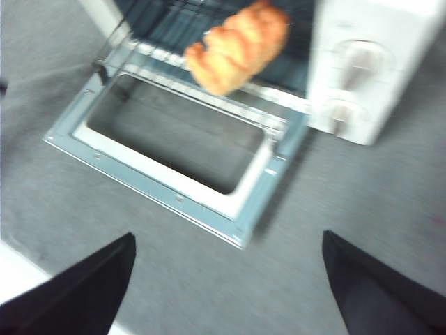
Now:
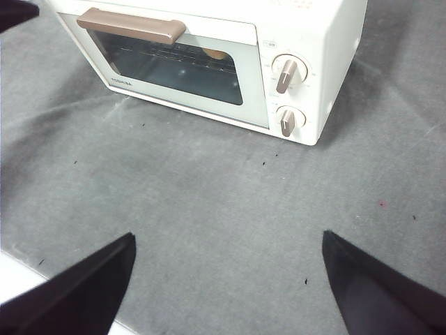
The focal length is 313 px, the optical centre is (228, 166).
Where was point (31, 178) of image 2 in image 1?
[28, 155]
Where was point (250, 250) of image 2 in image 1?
[280, 265]
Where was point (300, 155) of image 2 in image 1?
[344, 153]
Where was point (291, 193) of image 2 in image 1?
[331, 199]
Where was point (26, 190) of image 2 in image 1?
[24, 170]
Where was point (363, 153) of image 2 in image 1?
[421, 156]
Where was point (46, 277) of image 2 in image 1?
[49, 274]
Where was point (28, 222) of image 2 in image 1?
[28, 208]
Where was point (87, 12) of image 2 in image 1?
out of view
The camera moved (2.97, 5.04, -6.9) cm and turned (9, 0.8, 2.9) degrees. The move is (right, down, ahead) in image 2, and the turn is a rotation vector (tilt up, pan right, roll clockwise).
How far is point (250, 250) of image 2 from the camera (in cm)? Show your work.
In image 1: (280, 265)
Lens distortion: small
Corrected for the turn = (280, 265) rotated by (-9, -0.8, -2.9) degrees = (285, 319)
Parallax in y = 319 − 250 = 69 px
Pixels from centre = 319 − 166 = 153 px
Depth = (focal length × move down − pixels from centre × move ahead) / parallax = (313 × 5.04 − 153 × (-6.9)) / 69 = (1577.52 − (-1055.7)) / 69 = 2633.22 / 69 = 38.2 cm
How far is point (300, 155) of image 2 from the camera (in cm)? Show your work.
In image 1: (344, 153)
Lens distortion: small
Corrected for the turn = (344, 153) rotated by (-9, -0.8, -2.9) degrees = (340, 196)
Parallax in y = 196 − 155 = 41 px
Pixels from centre = 196 − 166 = 30 px
Depth = (focal length × move down − pixels from centre × move ahead) / parallax = (313 × 5.04 − 30 × (-6.9)) / 41 = (1577.52 − (-207)) / 41 = 1784.52 / 41 = 43.5 cm
